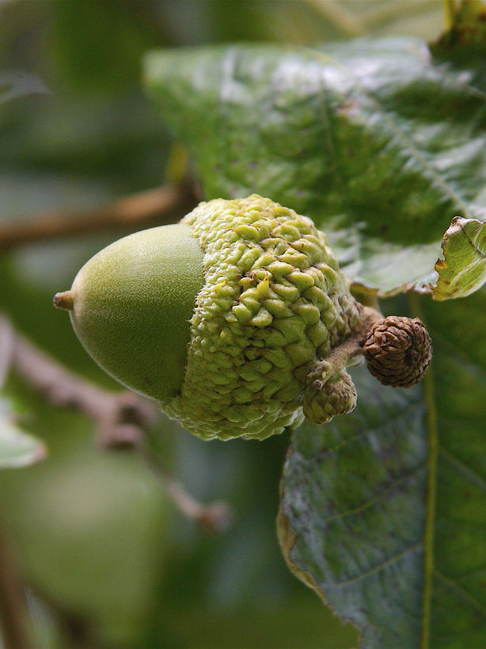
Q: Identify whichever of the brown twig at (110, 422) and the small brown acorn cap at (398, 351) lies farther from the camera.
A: brown twig
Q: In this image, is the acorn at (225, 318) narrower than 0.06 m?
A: Yes.
